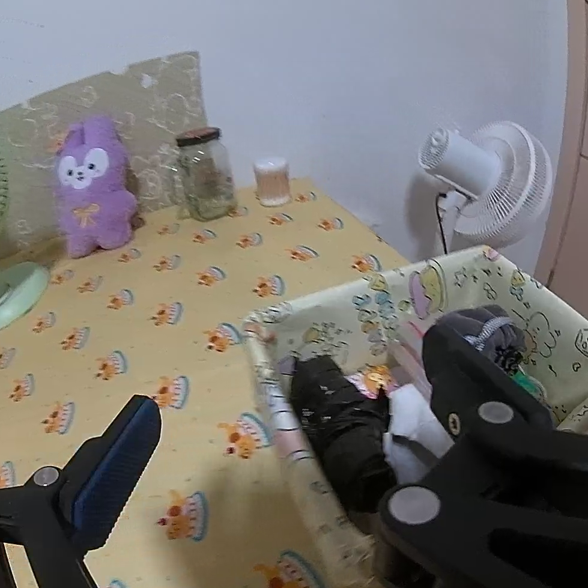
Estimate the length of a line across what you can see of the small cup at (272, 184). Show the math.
True span ≈ 8.1 cm
Edges: (269, 158), (275, 206)
Apparent span = √((275 - 269)² + (206 - 158)²) = 48 px
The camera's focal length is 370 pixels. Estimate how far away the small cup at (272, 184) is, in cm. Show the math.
Depth = focal length × true span / apparent span = 370 × 8.1 / 48 = 62.4 cm
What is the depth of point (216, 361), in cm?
32.8
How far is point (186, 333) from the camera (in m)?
0.362
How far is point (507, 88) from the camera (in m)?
0.778
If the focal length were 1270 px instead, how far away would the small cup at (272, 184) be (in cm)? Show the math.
Depth = focal length × true span / apparent span = 1270 × 8.1 / 48 = 214.3 cm
